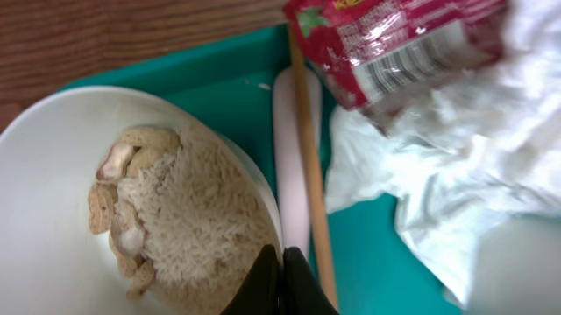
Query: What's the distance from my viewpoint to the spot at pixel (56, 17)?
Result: 13.8 centimeters.
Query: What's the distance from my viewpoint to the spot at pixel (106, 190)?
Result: 12.7 centimeters.
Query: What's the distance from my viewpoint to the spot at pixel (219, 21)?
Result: 13.5 centimeters.
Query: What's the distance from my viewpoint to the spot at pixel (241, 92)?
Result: 13.7 centimeters.
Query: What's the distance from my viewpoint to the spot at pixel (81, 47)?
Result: 13.9 centimeters.
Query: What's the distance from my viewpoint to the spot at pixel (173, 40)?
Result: 13.7 centimeters.
